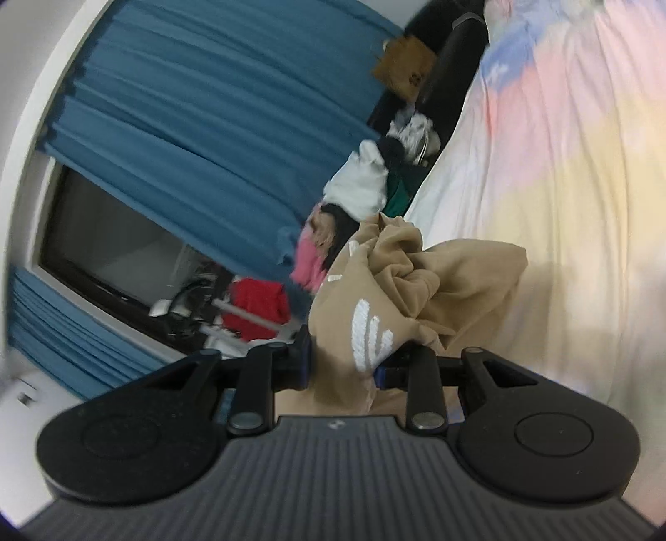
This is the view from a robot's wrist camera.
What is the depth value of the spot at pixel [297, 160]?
151.5 cm.
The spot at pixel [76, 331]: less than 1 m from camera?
No.
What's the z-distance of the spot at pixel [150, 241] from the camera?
161.6 cm.
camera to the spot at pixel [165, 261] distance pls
166.0 cm.
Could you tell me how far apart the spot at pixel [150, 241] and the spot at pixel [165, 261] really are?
15.5 cm.
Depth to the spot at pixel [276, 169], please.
150.5 cm.
